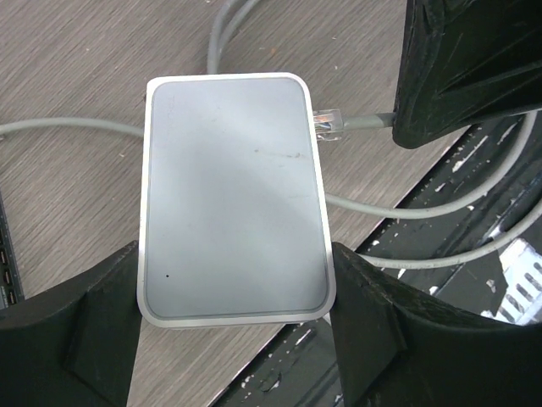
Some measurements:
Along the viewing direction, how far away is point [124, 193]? Approximately 26 cm
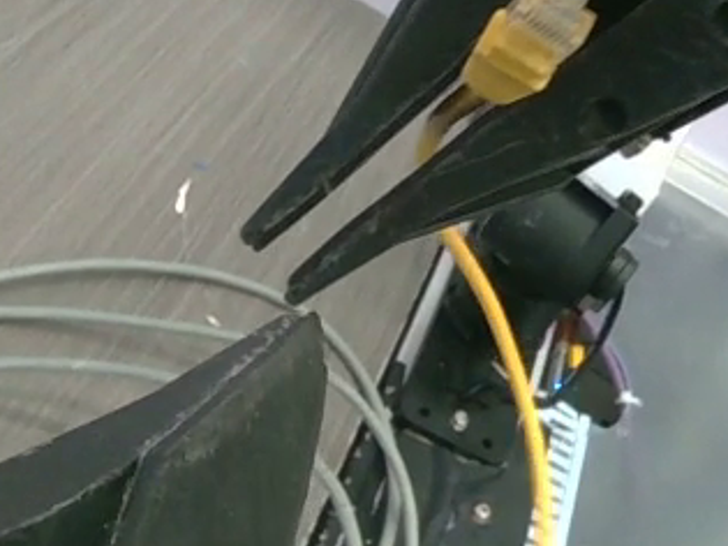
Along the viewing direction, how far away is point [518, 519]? Approximately 55 cm
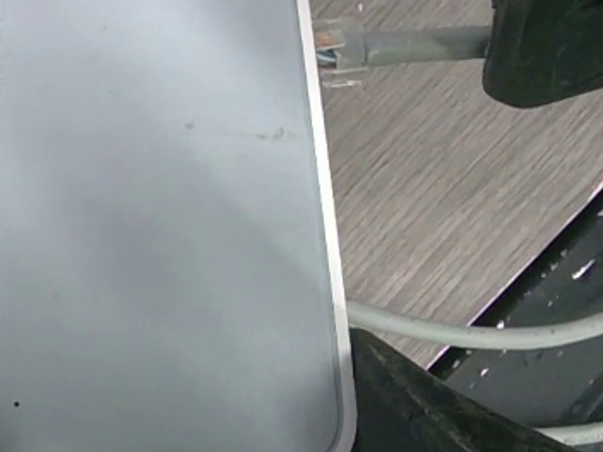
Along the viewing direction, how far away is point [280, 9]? Approximately 15 cm
